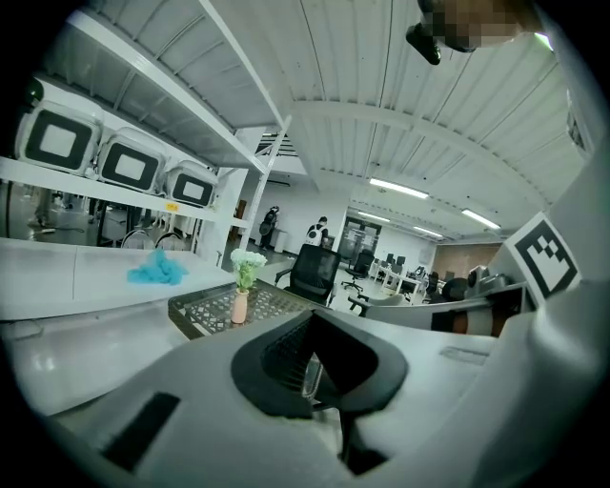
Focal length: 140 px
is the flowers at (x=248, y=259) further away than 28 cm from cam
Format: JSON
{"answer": true}
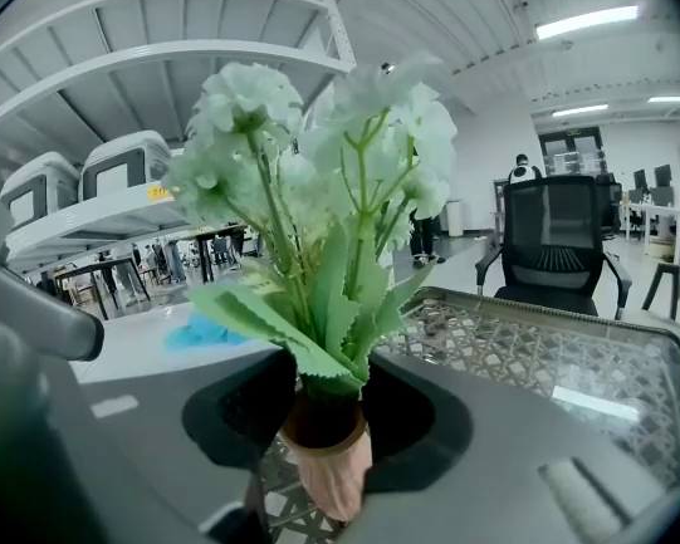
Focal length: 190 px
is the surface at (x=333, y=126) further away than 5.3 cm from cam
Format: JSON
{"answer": true}
